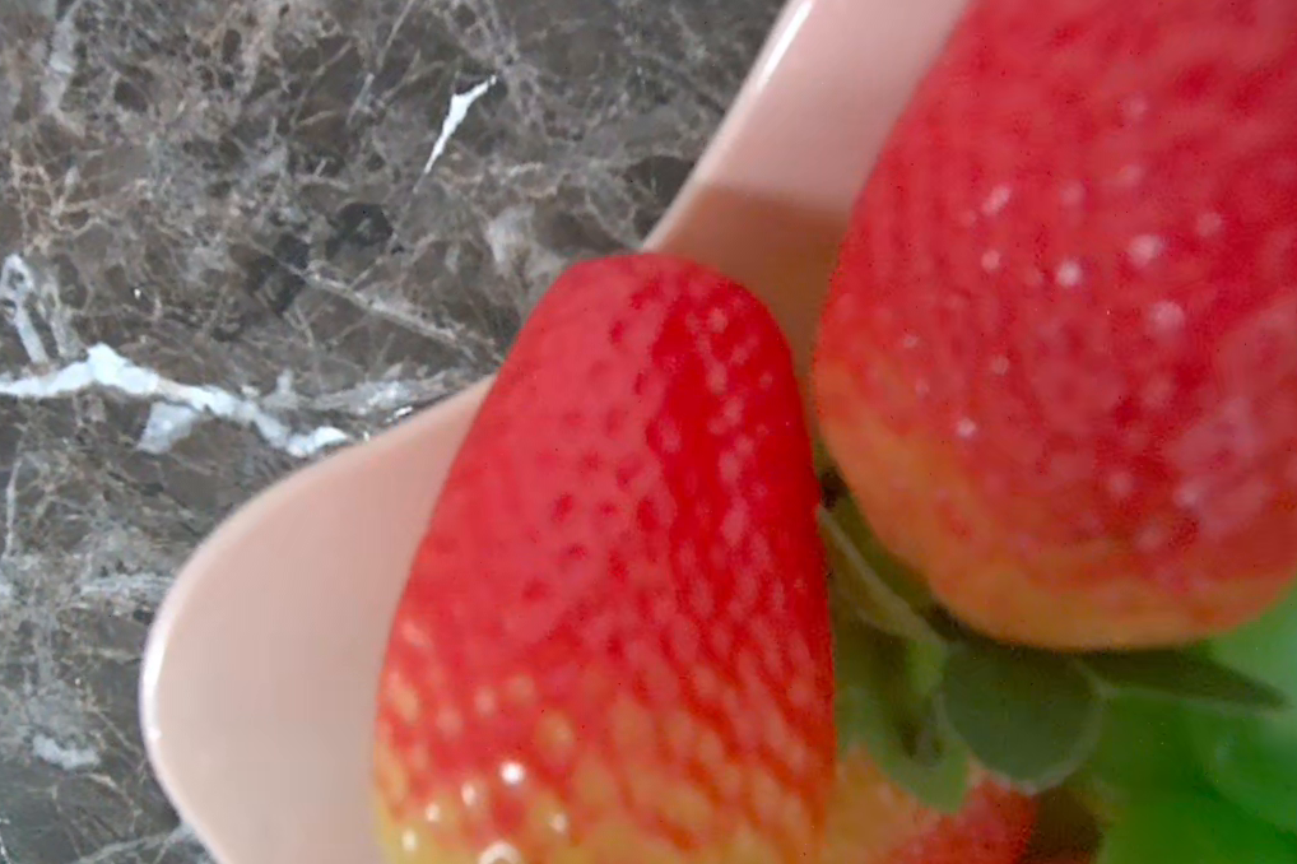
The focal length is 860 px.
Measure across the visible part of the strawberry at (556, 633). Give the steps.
Physical span ≈ 3.6 cm
Opposite edges: (389, 633), (831, 633)
Apparent span = 831 - 389 = 442 px
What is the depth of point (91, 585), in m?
0.17
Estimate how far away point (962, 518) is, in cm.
6.0
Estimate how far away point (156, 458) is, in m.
0.17
